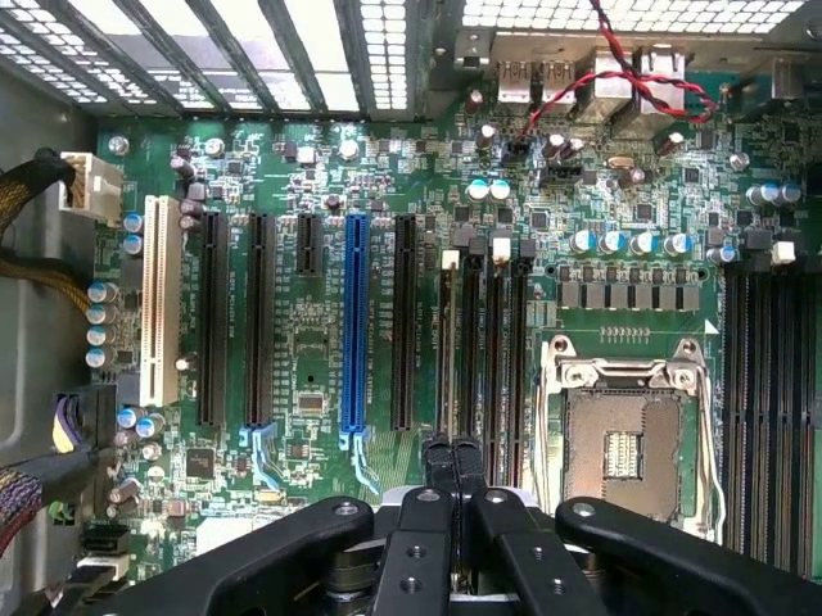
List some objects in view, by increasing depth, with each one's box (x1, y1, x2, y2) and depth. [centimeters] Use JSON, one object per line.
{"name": "white plastic connector", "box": [441, 250, 460, 271], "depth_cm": 19.6}
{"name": "white plastic connector", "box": [59, 151, 123, 227], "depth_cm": 19.6}
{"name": "white plastic connector", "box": [492, 237, 511, 266], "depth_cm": 19.9}
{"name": "white plastic connector", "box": [772, 241, 796, 266], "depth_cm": 19.9}
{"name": "white plastic connector", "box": [140, 195, 182, 407], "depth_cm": 20.2}
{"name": "black memory slot", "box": [506, 258, 532, 488], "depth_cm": 20.5}
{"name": "black memory slot", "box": [459, 255, 483, 436], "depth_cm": 20.5}
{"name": "black expansion slot", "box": [244, 213, 276, 427], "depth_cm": 20.7}
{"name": "black expansion slot", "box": [295, 213, 324, 276], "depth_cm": 20.9}
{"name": "black expansion slot", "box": [198, 212, 229, 426], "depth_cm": 20.9}
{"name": "white plastic connector", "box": [77, 553, 130, 581], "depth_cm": 21.0}
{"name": "blue expansion slot", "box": [340, 214, 370, 435], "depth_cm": 21.0}
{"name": "black expansion slot", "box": [390, 214, 417, 430], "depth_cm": 21.1}
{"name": "black memory slot", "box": [722, 272, 748, 552], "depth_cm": 21.1}
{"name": "black memory slot", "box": [483, 262, 507, 485], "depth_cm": 21.2}
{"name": "green motherboard", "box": [95, 74, 822, 580], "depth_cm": 21.3}
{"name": "black memory slot", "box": [745, 275, 772, 562], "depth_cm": 21.4}
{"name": "black expansion slot", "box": [437, 253, 459, 438], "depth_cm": 21.6}
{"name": "black expansion slot", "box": [722, 268, 819, 576], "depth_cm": 21.6}

